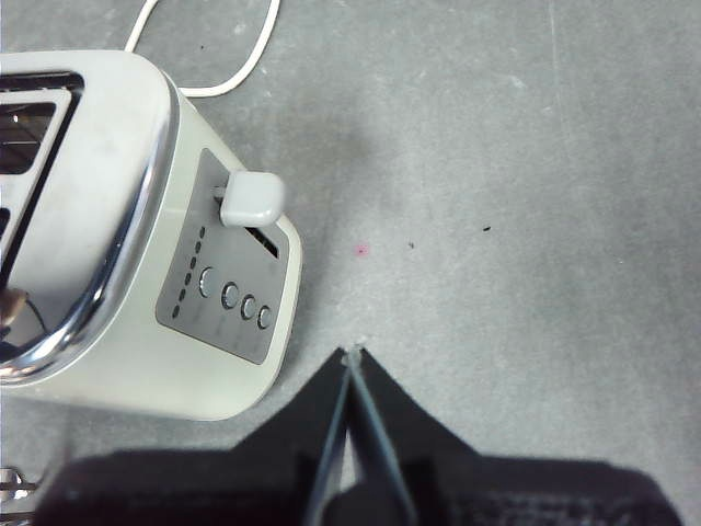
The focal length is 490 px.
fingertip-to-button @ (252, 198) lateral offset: left 50 mm
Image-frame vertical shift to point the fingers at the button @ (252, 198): up
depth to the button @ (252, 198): 234 mm
